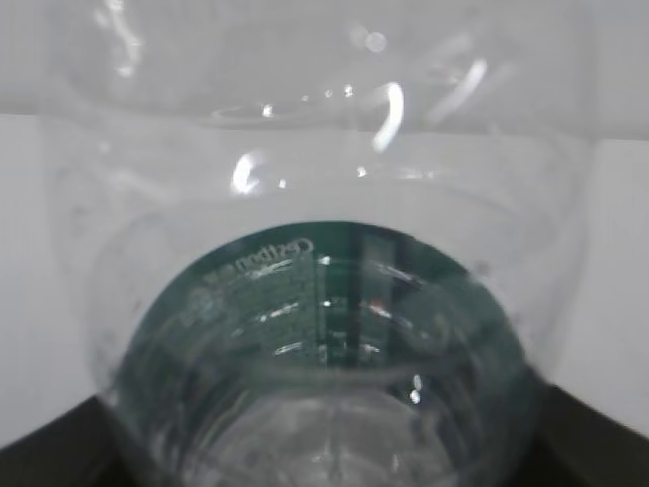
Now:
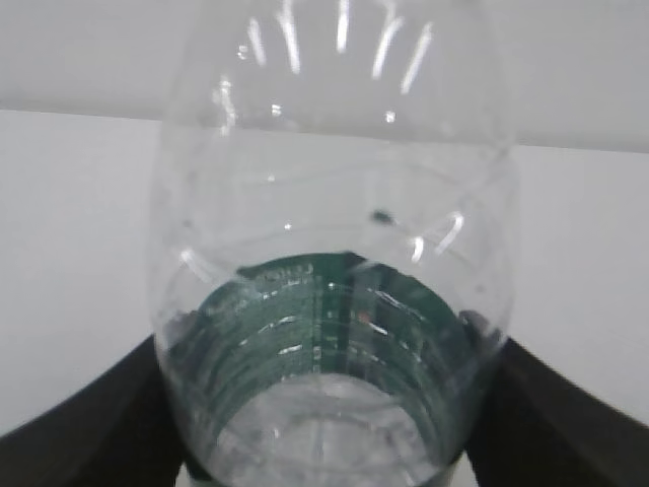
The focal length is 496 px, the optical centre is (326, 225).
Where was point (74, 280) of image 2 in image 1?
[6, 310]
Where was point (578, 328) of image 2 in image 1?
[612, 344]
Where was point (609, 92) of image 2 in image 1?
[615, 77]
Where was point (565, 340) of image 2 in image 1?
[599, 360]
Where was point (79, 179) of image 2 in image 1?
[22, 188]
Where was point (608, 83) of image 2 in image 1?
[614, 67]
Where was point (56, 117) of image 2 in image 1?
[2, 120]
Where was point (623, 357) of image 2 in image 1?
out of view
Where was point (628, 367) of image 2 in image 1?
out of view
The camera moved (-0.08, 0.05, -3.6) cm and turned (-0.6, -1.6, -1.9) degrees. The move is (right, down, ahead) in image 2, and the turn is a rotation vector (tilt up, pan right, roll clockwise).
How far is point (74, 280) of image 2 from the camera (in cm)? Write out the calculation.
In image 1: (6, 310)
Lens distortion: small
Corrected for the turn = (6, 310) rotated by (0.6, 1.6, 1.9) degrees = (23, 293)
Disparity in x = 23 - 74 = -51 px
Pixels from centre = 23 - 326 = -303 px
Depth = (focal length * move right - pixels from centre * move ahead) / disparity = (496 * (-0.08) - (-303) * (-3.6)) / (-51) = (-39.68 - 1090.8) / (-51) = -1130.48 / (-51) = 22.2 cm
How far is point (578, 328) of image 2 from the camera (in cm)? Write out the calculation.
In image 1: (612, 344)
Lens distortion: small
Corrected for the turn = (612, 344) rotated by (0.6, 1.6, 1.9) degrees = (626, 350)
Disparity in x = 626 - 578 = 48 px
Pixels from centre = 626 - 326 = 300 px
Depth = (focal length * move right - pixels from centre * move ahead) / disparity = (496 * (-0.08) - 300 * (-3.6)) / 48 = (-39.68 - (-1080)) / 48 = 1040.32 / 48 = 21.7 cm
